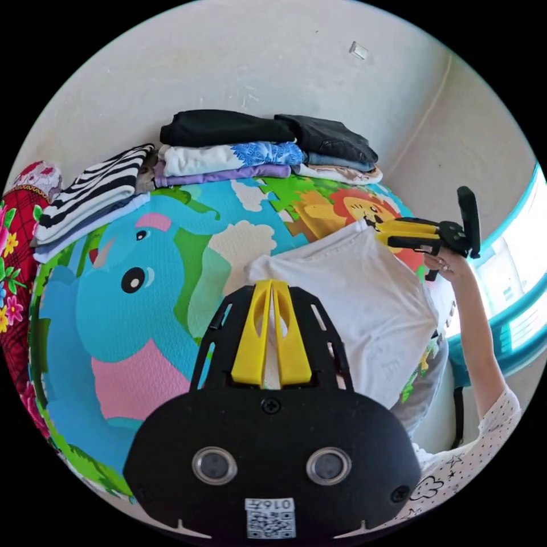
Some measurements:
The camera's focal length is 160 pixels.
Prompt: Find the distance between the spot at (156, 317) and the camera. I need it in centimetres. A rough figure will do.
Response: Around 18 centimetres.

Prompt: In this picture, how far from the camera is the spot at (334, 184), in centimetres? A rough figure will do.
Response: I'd estimate 50 centimetres.

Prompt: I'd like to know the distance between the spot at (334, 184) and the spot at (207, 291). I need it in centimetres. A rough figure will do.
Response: roughly 55 centimetres

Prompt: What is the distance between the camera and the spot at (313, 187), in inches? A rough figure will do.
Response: It's 17 inches away.

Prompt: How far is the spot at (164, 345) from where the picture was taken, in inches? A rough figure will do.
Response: Depth: 7 inches.

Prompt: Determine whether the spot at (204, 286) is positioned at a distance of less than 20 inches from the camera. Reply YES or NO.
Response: YES.

